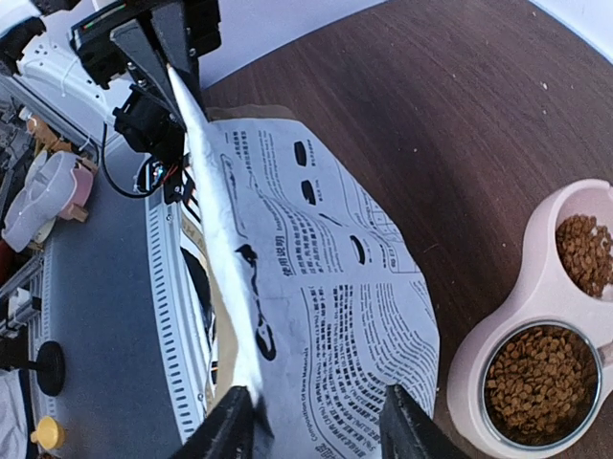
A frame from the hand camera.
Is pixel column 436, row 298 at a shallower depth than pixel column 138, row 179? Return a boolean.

True

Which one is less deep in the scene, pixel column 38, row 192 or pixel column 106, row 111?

Pixel column 106, row 111

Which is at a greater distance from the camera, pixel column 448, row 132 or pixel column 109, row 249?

Pixel column 109, row 249

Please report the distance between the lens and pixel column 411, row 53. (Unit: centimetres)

46.1 centimetres

